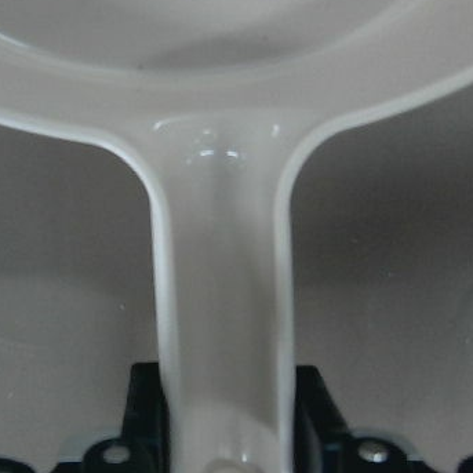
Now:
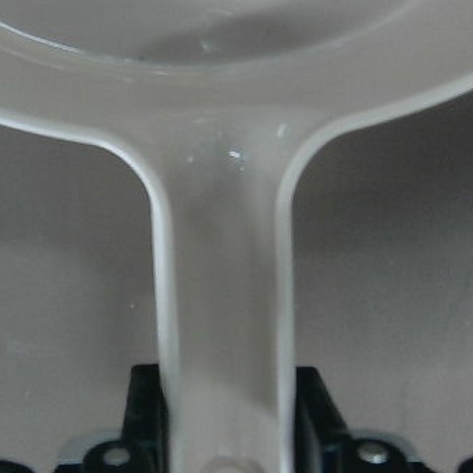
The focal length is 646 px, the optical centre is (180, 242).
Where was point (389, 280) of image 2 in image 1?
[387, 293]
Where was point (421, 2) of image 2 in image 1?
[423, 6]
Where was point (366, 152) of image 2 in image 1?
[366, 159]
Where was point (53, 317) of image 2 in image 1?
[41, 316]
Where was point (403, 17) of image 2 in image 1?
[405, 20]
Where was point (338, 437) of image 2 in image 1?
on the gripper
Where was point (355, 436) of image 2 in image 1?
on the gripper
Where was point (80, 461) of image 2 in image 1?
on the gripper
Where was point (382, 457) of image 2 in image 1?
on the gripper
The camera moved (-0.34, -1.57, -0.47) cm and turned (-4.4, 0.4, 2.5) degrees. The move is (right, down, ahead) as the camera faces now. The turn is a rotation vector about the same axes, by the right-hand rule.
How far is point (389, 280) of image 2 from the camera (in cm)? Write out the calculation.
Match in image 1: (387, 293)
Lens distortion: small
Corrected for the turn = (387, 293) rotated by (4.4, -0.4, -2.5) degrees = (382, 234)
Shift in y = 234 - 280 = -46 px
Pixels from centre = 234 - 242 = -8 px
Depth = (focal length * move down - pixels from centre * move ahead) / shift = (646 * (-1.57) - (-8) * (-0.47)) / (-46) = (-1014.22 - 3.76) / (-46) = -1017.98 / (-46) = 22.1 cm
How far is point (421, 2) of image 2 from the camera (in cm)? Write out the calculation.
Match in image 1: (423, 6)
Lens distortion: small
Corrected for the turn = (423, 6) rotated by (4.4, -0.4, -2.5) degrees = (414, -62)
Shift in y = -62 - 2 = -64 px
Pixels from centre = -62 - 242 = -304 px
Depth = (focal length * move down - pixels from centre * move ahead) / shift = (646 * (-1.57) - (-304) * (-0.47)) / (-64) = (-1014.22 - 142.88) / (-64) = -1157.1 / (-64) = 18.1 cm
